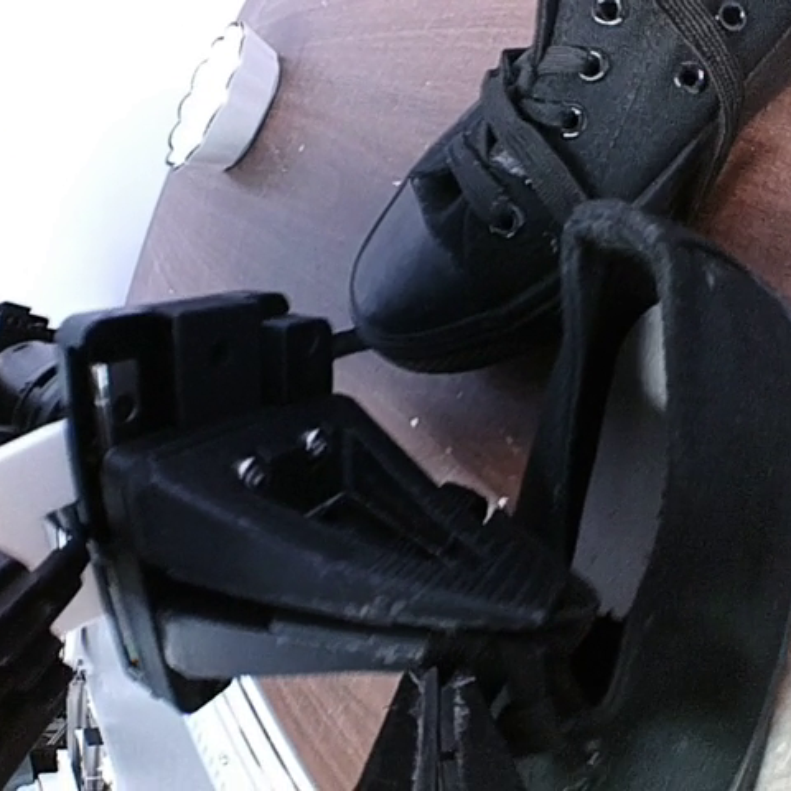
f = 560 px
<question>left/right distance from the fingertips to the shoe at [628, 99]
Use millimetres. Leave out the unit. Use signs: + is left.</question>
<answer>-48</answer>
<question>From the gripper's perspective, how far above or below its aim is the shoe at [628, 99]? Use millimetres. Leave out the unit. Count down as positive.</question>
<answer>-105</answer>
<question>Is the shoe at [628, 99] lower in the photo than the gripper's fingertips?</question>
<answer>no</answer>
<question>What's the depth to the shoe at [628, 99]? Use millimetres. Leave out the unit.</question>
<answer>121</answer>
